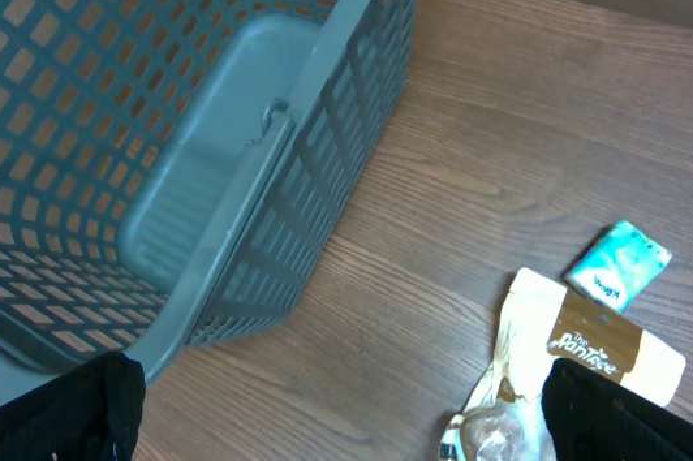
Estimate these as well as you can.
Measured along its longest side, the teal packet is about 7.5 centimeters.
Seen from the camera, of the grey plastic basket and the teal packet the further one is the grey plastic basket.
The direct distance between the grey plastic basket at <153, 123> and the teal packet at <625, 259> works out to 49.7 centimeters.
